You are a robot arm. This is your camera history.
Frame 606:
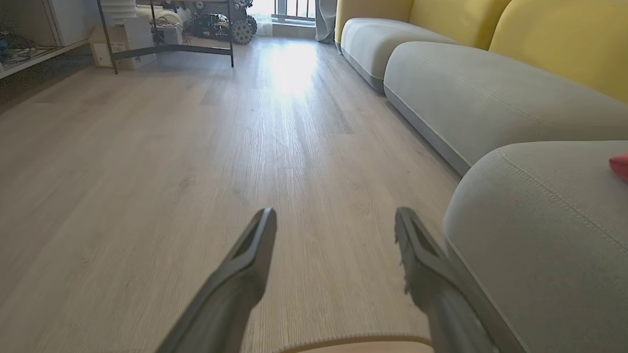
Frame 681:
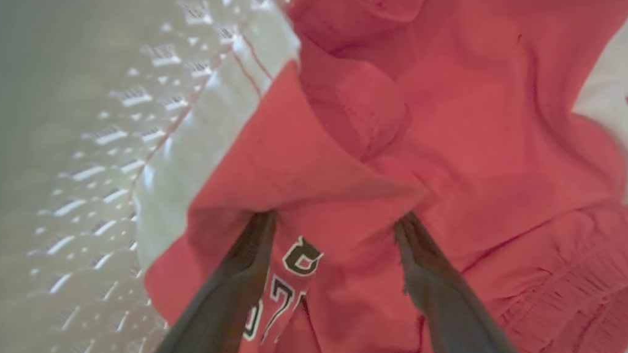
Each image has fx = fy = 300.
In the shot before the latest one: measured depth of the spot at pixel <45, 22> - 1.587 m
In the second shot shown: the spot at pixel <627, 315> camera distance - 0.126 m
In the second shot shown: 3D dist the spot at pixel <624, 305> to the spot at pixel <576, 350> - 0.033 m
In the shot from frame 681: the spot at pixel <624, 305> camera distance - 0.126 m
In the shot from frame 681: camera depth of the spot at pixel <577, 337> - 0.131 m
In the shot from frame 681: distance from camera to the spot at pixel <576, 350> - 0.128 m
